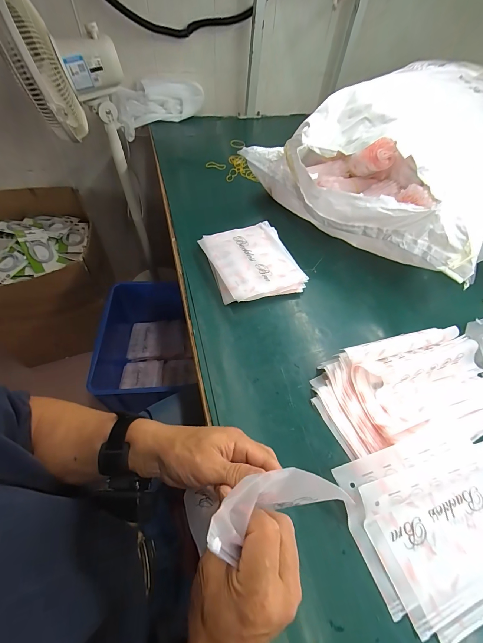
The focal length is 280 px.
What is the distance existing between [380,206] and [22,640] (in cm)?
66.3

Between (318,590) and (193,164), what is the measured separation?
3.951ft

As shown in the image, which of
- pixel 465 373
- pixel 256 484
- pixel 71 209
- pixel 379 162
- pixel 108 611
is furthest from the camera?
pixel 71 209

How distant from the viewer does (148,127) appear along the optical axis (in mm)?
964

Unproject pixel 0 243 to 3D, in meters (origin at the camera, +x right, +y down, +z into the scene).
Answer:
(-0.924, -0.301, 1.072)

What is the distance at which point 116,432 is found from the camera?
12.28 inches

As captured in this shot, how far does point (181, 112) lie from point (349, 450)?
1.144m

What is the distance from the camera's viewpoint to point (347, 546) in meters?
0.322

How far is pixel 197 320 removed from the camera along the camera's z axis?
1.619 feet

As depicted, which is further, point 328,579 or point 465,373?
point 465,373

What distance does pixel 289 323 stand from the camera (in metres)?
0.502

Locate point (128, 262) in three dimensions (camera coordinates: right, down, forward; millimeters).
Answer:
(-624, -327, 1548)

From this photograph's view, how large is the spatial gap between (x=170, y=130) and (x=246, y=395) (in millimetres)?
1021

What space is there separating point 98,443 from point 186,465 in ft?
0.381

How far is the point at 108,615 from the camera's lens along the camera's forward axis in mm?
263

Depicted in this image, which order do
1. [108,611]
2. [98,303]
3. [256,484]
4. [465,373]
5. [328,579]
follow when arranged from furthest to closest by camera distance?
[98,303], [465,373], [328,579], [108,611], [256,484]

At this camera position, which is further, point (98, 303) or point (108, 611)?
point (98, 303)

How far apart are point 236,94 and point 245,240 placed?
92.1cm

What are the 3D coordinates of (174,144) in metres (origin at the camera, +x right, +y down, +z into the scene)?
(-0.244, -0.647, 1.019)

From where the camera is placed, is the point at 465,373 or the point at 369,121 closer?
the point at 465,373

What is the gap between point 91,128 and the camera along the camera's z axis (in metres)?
0.886

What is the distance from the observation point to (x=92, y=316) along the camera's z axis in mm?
1060

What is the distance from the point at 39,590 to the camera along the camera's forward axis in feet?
0.694
